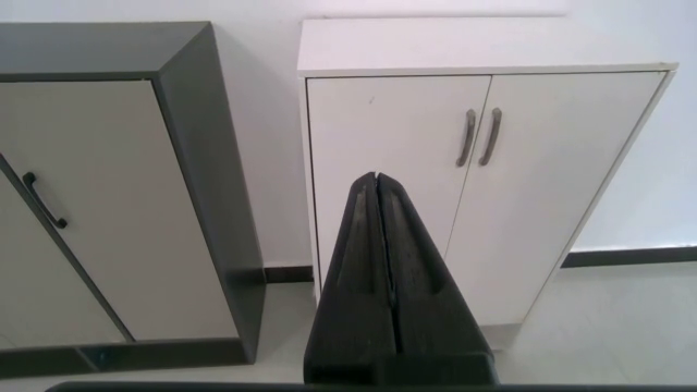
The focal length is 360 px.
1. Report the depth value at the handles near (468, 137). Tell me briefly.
Looks like 48.1 cm.
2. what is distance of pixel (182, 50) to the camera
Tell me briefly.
That's 48.0 cm.
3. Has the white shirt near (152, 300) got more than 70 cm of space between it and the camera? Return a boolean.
I don't see any white shirt in this image.
